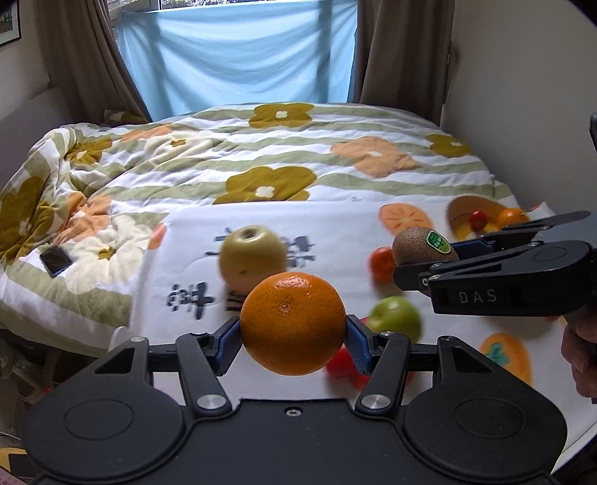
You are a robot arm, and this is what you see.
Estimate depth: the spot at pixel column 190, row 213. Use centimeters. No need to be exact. approx. 39 cm
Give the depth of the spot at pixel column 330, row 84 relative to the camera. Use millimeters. approx. 1370 mm
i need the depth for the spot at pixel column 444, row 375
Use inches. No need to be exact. approx. 3 in
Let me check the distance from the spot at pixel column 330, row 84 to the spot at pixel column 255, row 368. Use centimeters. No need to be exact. approx. 160 cm
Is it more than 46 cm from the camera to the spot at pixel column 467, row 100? yes
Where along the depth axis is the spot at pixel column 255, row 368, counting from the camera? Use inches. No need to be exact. approx. 9 in
